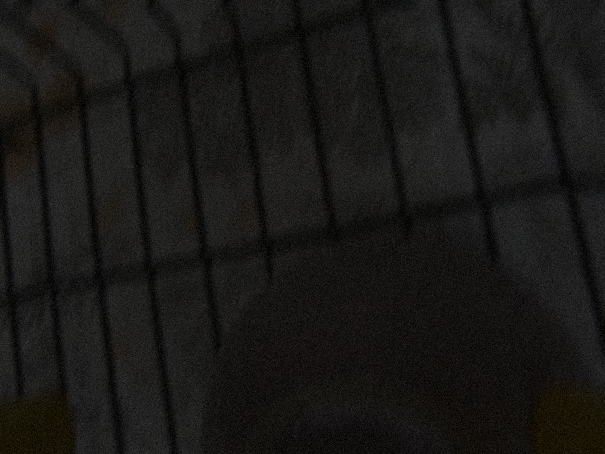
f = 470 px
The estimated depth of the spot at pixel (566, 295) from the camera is 165 millimeters.
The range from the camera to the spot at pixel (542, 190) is 170 millimeters.
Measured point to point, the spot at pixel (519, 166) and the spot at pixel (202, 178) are 131 millimeters apart.
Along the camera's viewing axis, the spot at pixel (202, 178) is 212 millimeters out.
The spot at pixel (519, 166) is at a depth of 173 millimeters.
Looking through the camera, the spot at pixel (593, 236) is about 164 millimeters away.
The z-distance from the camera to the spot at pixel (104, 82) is 234 millimeters.
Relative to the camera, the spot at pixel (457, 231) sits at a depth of 178 millimeters.
